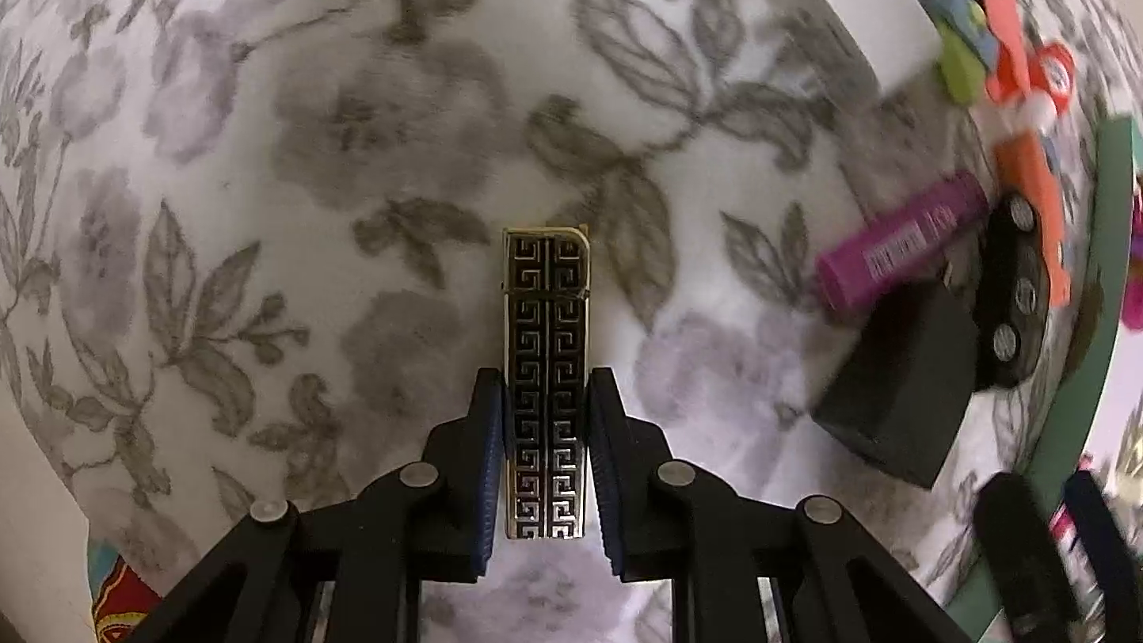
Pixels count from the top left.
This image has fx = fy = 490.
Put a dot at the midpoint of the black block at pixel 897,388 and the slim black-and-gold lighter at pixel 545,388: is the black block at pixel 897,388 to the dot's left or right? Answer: Right.
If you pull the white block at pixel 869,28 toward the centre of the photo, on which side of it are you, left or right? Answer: Left.
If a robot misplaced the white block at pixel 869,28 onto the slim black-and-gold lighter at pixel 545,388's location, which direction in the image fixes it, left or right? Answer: Right.
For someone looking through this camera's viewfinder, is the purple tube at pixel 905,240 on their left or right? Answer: Right.
